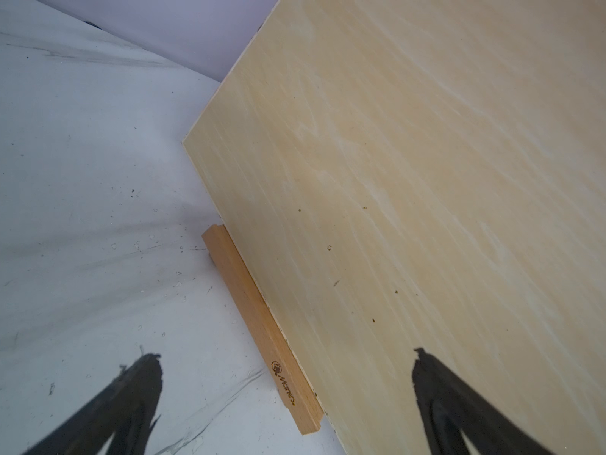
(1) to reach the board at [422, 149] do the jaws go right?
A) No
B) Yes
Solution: B
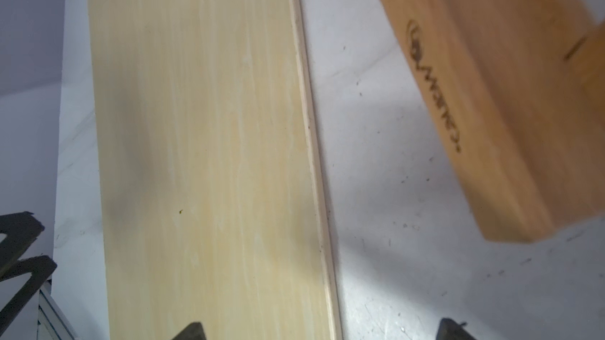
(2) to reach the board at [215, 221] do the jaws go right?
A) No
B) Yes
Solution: A
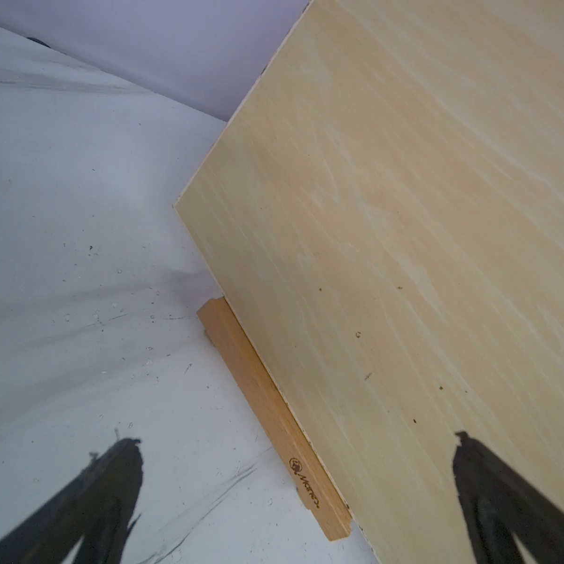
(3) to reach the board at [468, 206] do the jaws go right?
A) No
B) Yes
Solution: B
